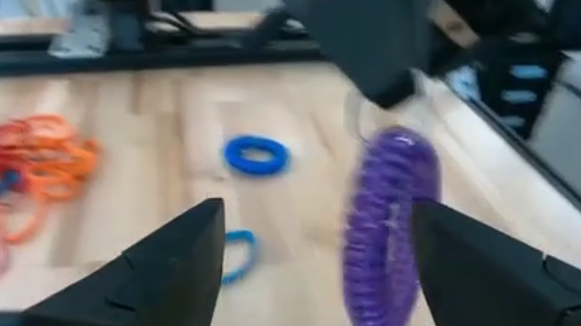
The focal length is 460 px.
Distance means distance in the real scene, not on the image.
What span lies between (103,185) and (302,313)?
18.9 centimetres

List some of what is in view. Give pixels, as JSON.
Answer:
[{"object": "blue ring", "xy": [257, 153]}]

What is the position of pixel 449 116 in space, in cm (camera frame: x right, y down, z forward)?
(16.7, -5.0, 48.7)

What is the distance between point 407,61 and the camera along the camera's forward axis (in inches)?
4.30

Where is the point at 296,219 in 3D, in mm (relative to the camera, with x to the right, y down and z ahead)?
(5, 42, 351)

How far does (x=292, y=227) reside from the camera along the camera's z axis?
0.344 metres

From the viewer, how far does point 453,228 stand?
89mm

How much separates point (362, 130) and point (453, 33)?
0.254 m

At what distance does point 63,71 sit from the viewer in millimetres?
499

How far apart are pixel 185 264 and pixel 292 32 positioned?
546 mm

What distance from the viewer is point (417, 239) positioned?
0.104m

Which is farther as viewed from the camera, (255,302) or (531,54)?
(531,54)

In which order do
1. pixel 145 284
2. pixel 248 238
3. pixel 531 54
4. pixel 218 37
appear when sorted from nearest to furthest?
pixel 145 284, pixel 248 238, pixel 218 37, pixel 531 54

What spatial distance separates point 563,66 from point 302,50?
387mm

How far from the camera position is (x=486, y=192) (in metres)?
0.392

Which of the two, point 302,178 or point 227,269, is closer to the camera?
point 227,269

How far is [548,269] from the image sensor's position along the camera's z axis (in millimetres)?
72

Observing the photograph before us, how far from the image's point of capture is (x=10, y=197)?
342 mm
